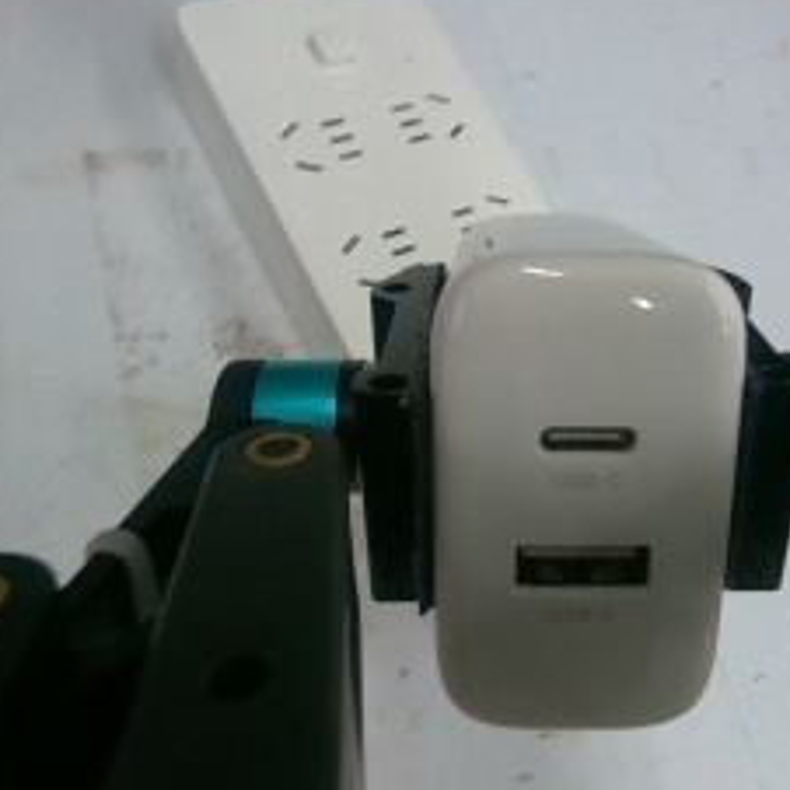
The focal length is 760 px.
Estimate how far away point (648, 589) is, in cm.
8.8
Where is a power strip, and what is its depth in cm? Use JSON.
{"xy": [354, 145], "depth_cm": 23.6}
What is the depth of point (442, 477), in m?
0.086
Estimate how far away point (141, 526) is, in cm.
7.7
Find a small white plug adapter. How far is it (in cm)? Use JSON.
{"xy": [589, 326], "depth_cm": 8.0}
